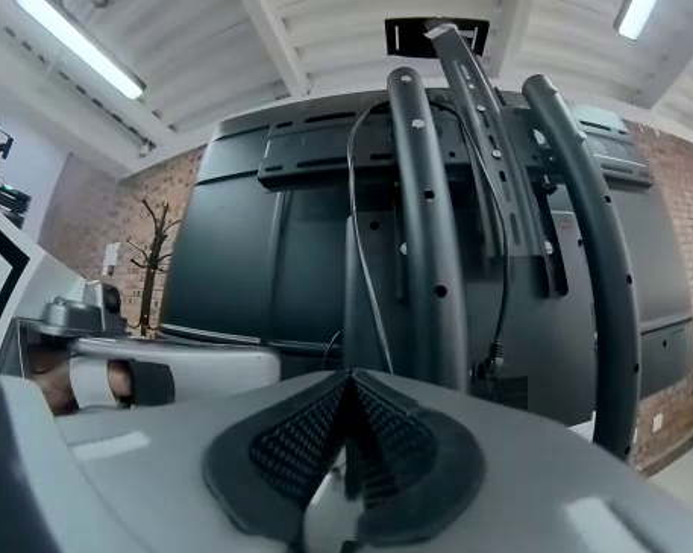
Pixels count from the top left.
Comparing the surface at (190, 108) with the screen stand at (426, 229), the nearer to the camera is the screen stand at (426, 229).
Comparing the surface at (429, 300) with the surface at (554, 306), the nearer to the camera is the surface at (429, 300).
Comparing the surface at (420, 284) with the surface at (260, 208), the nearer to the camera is the surface at (420, 284).
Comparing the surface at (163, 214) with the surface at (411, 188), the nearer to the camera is the surface at (411, 188).
